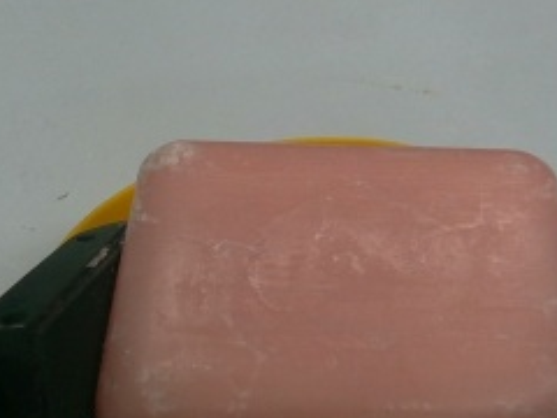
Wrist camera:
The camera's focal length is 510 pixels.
From this vantage point, how far off is the surface at [495, 117]? Give it in millimeters. A rough figure will do. Answer in JSON.
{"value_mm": 217}
How far does the camera sit from the surface at [98, 242]? Give it in millimeters. A rough figure will do. Answer in JSON.
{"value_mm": 86}
From where this photo was taken, how far away is the surface at [96, 344]? Give it in millimeters. A rough figure will do. Answer in JSON.
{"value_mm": 75}
Depth to the surface at [1, 26], please. Give it in millimeters. A rough figure will do. Answer in JSON.
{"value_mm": 243}
